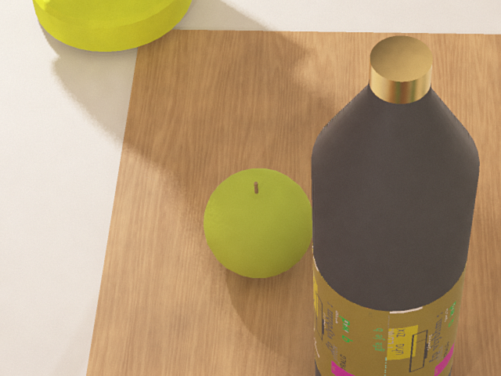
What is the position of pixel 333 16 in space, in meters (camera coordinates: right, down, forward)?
(0.067, -0.140, 1.098)

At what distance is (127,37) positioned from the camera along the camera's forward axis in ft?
3.502

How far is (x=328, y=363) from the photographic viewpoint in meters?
0.821

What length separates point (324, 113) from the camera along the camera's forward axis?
103.2 cm

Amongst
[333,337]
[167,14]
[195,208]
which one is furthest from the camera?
[167,14]

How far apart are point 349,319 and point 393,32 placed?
38.5 cm

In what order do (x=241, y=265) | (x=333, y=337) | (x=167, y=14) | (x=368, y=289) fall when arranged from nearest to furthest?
(x=368, y=289) < (x=333, y=337) < (x=241, y=265) < (x=167, y=14)

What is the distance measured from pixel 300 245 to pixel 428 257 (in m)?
0.212

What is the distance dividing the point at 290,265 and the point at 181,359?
0.319 feet

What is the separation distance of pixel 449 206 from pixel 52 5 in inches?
19.31

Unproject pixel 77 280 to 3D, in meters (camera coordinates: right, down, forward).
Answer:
(-0.122, 0.065, 0.952)

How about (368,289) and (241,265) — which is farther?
(241,265)

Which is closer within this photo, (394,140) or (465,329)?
(394,140)

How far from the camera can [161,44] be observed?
1084mm

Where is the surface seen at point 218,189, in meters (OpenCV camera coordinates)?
(-0.022, 0.001, 0.917)

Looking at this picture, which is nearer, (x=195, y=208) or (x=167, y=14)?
(x=195, y=208)

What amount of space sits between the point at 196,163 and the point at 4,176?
0.145 meters

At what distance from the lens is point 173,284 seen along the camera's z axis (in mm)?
943

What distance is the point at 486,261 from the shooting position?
0.942 metres

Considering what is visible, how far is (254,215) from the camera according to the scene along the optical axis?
2.927ft

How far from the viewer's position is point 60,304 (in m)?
0.941

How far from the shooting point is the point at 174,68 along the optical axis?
106.8 cm

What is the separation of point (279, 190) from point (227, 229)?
43 millimetres
